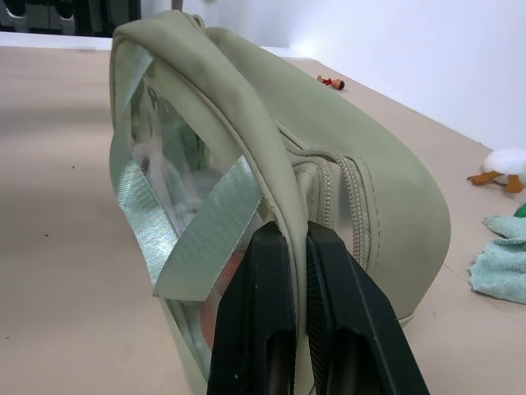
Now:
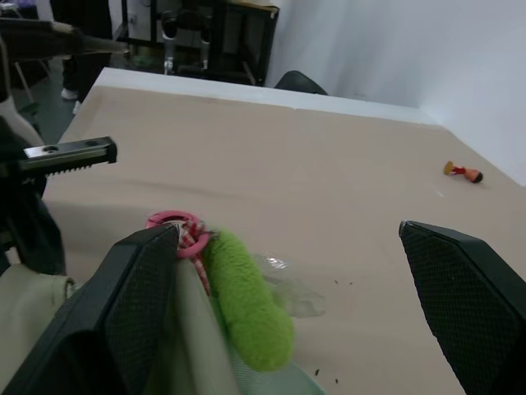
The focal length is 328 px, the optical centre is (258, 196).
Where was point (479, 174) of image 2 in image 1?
[341, 82]
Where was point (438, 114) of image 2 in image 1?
[305, 49]
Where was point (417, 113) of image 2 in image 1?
[289, 51]
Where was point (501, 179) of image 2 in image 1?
[358, 86]
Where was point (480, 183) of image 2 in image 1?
[343, 89]
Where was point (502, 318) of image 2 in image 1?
on the gripper
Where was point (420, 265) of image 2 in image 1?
on the gripper
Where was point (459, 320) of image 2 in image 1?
on the gripper
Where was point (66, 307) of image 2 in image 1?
on the gripper
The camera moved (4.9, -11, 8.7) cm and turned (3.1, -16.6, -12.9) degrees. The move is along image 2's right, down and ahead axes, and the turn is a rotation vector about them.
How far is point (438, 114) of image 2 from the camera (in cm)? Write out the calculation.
Same point in image 1: (305, 49)
Lens distortion: small
With the camera's turn undone = (305, 49) rotated by (-3.1, 16.6, 12.9) degrees = (440, 82)
Parallax in y = 82 − 114 = -32 px
Pixels from centre = 82 − 196 = -114 px
Depth = (focal length × move down − pixels from centre × move ahead) / parallax = (328 × (-11) − (-114) × 8.7) / (-32) = (-3608 − (-991.8)) / (-32) = -2616.2 / (-32) = 81.8 cm
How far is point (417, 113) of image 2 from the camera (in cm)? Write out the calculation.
Same point in image 1: (289, 51)
Lens distortion: small
With the camera's turn undone = (289, 51) rotated by (-3.1, 16.6, 12.9) degrees = (421, 82)
Parallax in y = 82 − 113 = -31 px
Pixels from centre = 82 − 196 = -114 px
Depth = (focal length × move down − pixels from centre × move ahead) / parallax = (328 × (-11) − (-114) × 8.7) / (-31) = (-3608 − (-991.8)) / (-31) = -2616.2 / (-31) = 84.4 cm
